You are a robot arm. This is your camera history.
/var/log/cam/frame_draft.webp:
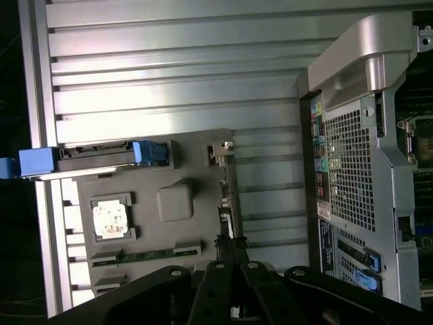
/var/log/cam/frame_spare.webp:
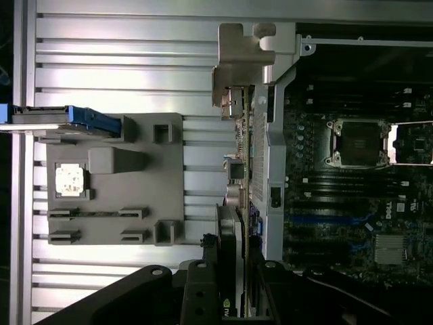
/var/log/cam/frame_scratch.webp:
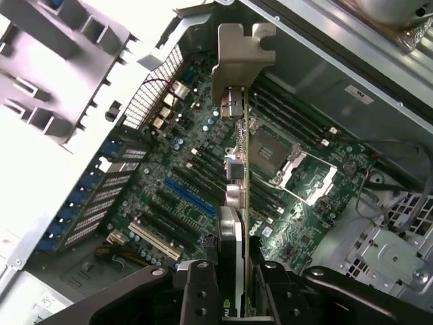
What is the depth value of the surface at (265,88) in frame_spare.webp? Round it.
27 centimeters
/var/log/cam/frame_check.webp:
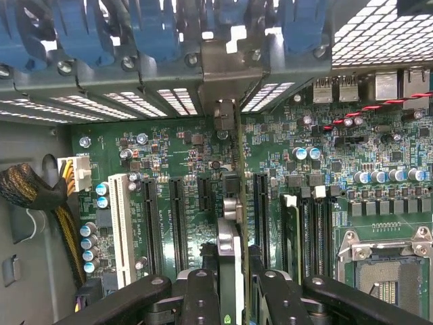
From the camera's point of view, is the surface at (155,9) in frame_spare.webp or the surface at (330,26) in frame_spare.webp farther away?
The surface at (155,9) in frame_spare.webp
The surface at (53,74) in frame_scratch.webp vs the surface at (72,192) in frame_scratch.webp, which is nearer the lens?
The surface at (72,192) in frame_scratch.webp
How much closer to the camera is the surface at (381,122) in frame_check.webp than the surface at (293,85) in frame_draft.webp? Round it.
17 centimeters
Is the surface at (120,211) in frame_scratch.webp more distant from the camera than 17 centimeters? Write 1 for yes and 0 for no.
1
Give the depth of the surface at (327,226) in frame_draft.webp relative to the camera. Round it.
36 centimeters
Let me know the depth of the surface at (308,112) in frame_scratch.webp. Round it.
39 centimeters
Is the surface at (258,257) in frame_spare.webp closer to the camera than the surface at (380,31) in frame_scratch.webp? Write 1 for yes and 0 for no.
1
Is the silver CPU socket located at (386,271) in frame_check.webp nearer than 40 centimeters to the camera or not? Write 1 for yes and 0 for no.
1
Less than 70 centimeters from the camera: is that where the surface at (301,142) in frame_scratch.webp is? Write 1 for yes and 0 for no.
1
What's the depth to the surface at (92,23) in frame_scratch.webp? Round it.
37 centimeters
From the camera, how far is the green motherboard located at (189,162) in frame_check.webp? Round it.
20 centimeters
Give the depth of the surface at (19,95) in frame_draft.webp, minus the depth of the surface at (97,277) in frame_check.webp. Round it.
99 centimeters
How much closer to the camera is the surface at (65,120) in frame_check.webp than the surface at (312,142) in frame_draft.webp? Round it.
19 centimeters
